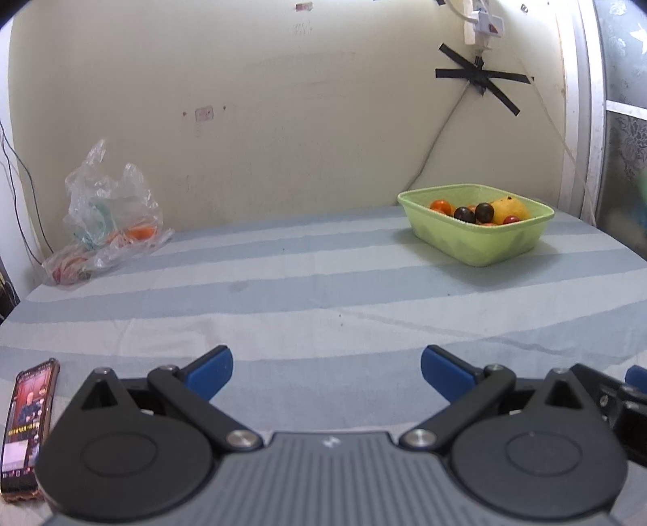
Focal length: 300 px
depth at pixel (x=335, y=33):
15.1 inches
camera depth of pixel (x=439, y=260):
12.9 inches
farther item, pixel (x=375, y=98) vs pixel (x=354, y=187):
Pixel (x=354, y=187)
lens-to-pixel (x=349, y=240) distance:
15.7 inches
